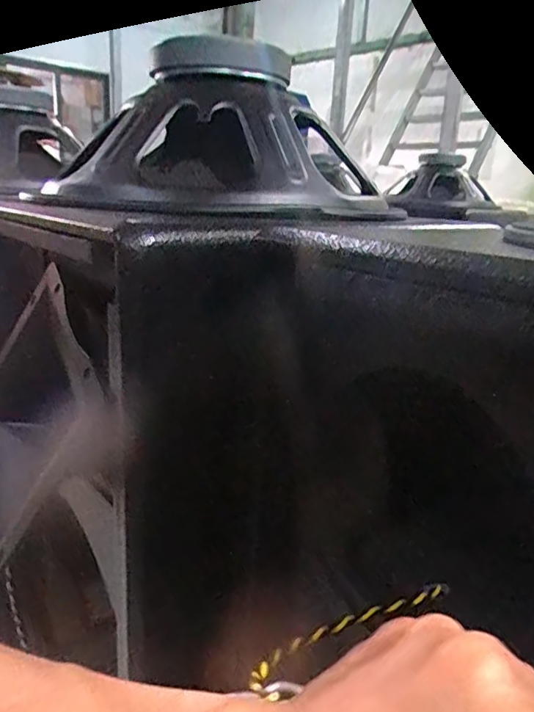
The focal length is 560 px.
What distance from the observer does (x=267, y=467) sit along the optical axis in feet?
1.28

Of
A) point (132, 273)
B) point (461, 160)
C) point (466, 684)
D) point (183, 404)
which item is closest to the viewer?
point (466, 684)

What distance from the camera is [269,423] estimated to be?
0.38 meters

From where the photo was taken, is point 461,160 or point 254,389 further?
point 461,160

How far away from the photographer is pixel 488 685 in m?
0.14

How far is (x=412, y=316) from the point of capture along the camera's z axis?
1.222 ft

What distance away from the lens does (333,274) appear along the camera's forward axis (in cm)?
36.2

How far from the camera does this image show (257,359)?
36.9 centimetres

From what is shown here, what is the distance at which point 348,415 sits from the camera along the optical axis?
38.9 cm

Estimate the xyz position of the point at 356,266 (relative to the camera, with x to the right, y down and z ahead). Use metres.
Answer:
(0.058, -0.058, 0.361)

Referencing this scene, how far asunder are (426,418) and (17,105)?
2.269 ft

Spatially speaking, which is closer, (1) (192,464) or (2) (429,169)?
(1) (192,464)

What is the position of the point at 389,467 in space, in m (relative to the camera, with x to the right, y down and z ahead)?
(0.086, 0.079, 0.395)

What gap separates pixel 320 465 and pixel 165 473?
108mm

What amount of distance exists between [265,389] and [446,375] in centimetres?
12.5

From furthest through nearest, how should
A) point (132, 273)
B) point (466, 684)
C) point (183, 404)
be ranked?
point (183, 404) > point (132, 273) > point (466, 684)

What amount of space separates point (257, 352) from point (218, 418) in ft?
0.17

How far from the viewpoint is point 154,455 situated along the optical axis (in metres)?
0.37

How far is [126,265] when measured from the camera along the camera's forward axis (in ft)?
1.04

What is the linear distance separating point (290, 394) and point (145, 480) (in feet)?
0.37

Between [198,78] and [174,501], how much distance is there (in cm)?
34.0

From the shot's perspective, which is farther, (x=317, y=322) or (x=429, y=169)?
(x=429, y=169)

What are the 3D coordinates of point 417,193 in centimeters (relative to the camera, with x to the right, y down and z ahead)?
(44.0, -47.4, 163.0)
